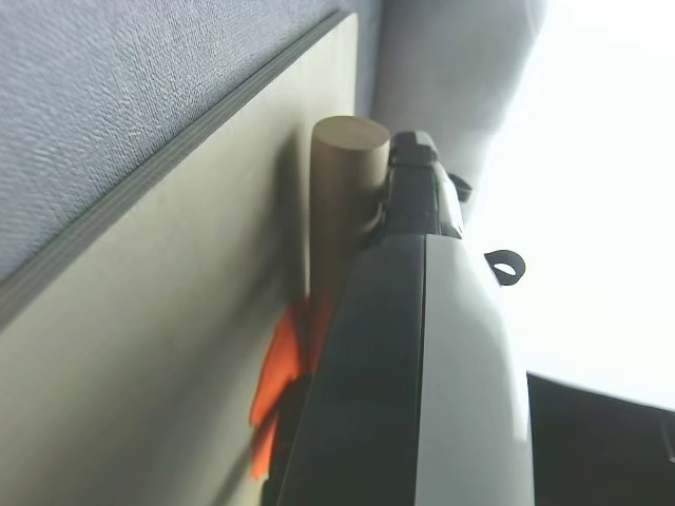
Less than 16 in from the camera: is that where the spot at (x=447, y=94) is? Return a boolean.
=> True
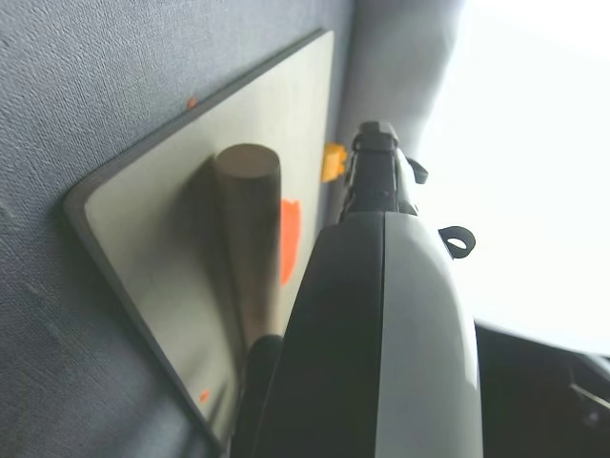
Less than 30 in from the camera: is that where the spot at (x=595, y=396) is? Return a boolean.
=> True
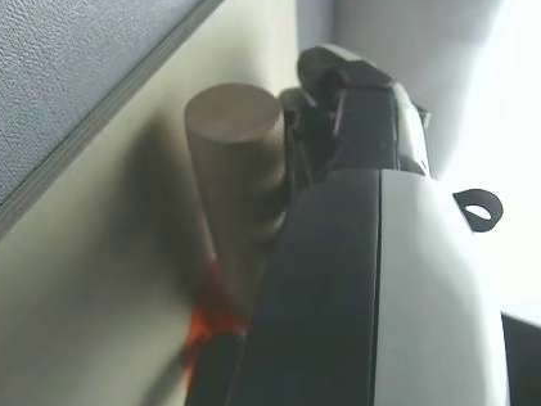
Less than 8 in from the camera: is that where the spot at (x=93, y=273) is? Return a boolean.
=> True
